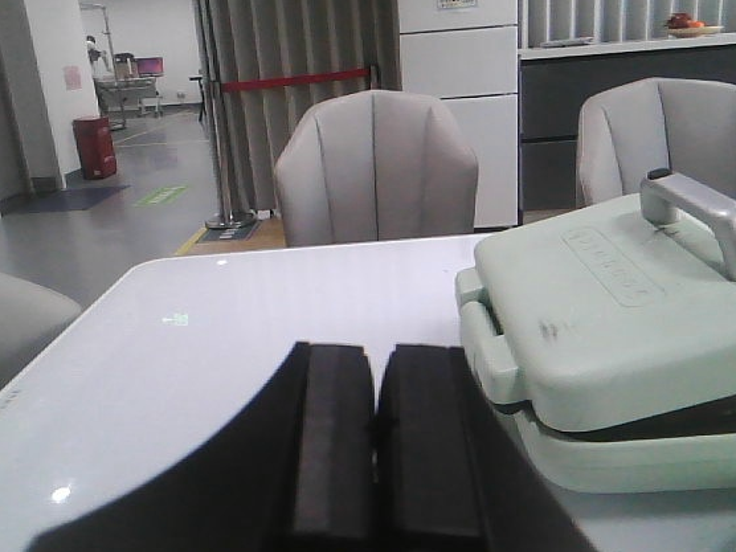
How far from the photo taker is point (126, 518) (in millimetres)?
68

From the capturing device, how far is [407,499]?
3.06 inches

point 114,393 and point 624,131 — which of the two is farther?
point 624,131

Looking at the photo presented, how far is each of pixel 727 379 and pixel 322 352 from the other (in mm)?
301

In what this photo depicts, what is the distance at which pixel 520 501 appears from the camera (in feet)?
0.253

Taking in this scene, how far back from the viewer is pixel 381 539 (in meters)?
0.075

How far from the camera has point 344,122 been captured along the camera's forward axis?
1.646 m

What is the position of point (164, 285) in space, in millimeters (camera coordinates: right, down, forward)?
(-267, 12, 863)

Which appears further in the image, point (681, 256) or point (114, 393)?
point (114, 393)

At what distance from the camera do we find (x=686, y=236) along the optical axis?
449 mm

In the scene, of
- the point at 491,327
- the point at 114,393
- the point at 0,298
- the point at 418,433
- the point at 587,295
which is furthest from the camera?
the point at 0,298

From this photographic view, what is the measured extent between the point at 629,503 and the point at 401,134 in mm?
1342

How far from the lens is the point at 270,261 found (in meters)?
0.925

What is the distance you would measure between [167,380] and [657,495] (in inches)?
16.39

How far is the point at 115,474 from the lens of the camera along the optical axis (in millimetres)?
477

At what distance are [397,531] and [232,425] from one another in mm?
29

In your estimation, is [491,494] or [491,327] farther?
[491,327]

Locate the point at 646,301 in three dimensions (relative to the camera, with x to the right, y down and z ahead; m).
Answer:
(0.167, 0.015, 0.390)

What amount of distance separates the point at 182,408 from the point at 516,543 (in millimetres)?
523

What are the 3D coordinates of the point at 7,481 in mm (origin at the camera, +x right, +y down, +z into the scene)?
(-258, 146, 480)

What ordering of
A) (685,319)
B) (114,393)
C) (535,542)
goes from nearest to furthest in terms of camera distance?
(535,542), (685,319), (114,393)

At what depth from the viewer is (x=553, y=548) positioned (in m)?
0.069

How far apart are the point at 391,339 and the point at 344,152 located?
1.083 metres
